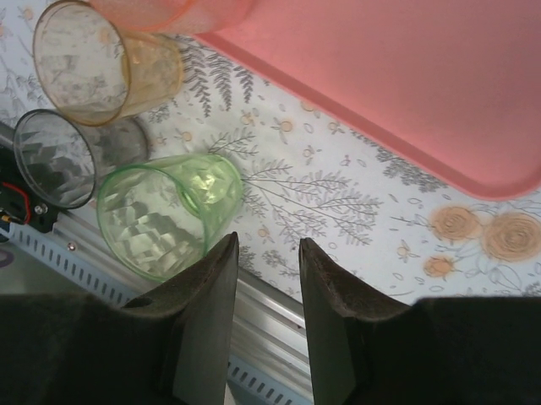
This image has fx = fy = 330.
### Sliding the tray seen at [436, 78] straight sideways out of the frame, which way is the longer trip, left or right?
left

### After a horizontal flip of this photo, the green-rimmed tumbler seen at [166, 208] would be on which side of the gripper: left or right?
right

### The pink tumbler seen at [187, 17] lands on which side, right or left, if the image is flipped top-to-bottom?
left

### To stretch a string straight from the camera to one object, which needs the longer string, the pink tumbler seen at [187, 17] or the green-rimmed tumbler seen at [166, 208]?
the green-rimmed tumbler

### Which way, left or right, should you tell someone standing behind the camera and facing the same way to turn so the green-rimmed tumbler seen at [166, 208] is straight ahead?
left

